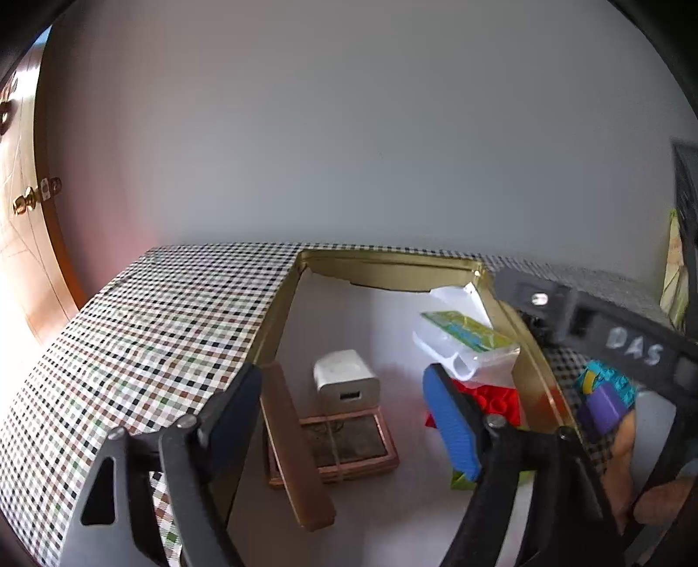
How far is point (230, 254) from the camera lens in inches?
15.02

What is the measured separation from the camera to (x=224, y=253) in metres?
0.384

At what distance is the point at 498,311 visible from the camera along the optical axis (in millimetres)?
208

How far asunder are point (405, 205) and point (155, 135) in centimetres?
46.5

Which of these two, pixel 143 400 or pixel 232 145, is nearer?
pixel 143 400

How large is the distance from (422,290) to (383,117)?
0.823 feet

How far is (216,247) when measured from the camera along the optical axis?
0.404 m

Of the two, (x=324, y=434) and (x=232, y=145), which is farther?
(x=232, y=145)

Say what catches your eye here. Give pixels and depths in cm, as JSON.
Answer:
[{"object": "charger", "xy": [344, 380], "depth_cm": 14.5}, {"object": "brown bar", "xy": [296, 453], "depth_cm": 10.0}, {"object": "box", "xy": [279, 323], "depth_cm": 21.0}]

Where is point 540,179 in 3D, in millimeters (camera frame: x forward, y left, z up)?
(321, -330, 196)

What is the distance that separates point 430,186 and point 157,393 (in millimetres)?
420

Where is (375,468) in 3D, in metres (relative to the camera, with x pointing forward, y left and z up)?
(0.120, -0.018, -0.090)

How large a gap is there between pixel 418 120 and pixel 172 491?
16.83 inches

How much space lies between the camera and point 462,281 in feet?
0.885

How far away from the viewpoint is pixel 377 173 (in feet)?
1.186

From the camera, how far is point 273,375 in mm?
135

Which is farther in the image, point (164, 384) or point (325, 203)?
point (325, 203)

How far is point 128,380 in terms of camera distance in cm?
17.3
